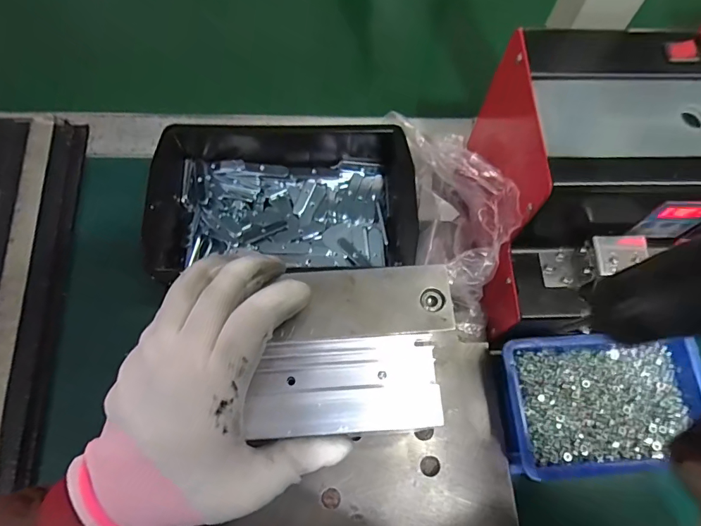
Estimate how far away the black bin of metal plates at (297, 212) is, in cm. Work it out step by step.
Edges: (143, 207), (417, 207)
Actual size ≈ 23.2 cm
Size in pixels = 417 - 143 = 274 px
Focal length ≈ 430 px
Distance from the camera = focal length · actual size / size in pixels = 430 · 23.2 / 274 = 36.4 cm
